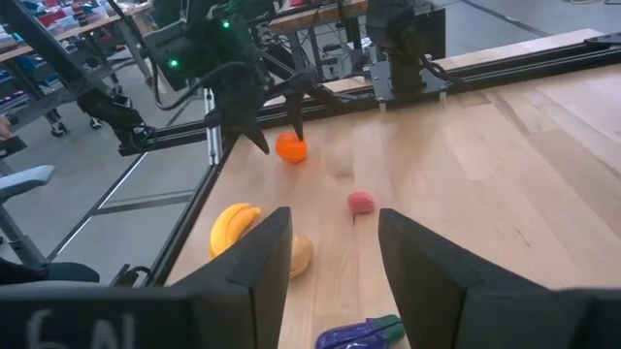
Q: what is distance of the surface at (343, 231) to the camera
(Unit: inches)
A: 14.9 in
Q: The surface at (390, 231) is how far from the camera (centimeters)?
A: 9.3 cm
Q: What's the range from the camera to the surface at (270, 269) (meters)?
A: 0.067 m
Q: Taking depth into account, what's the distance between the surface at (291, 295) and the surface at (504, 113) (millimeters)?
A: 422 mm
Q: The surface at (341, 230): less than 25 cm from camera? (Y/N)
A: N
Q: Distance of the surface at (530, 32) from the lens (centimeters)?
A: 283.9 cm
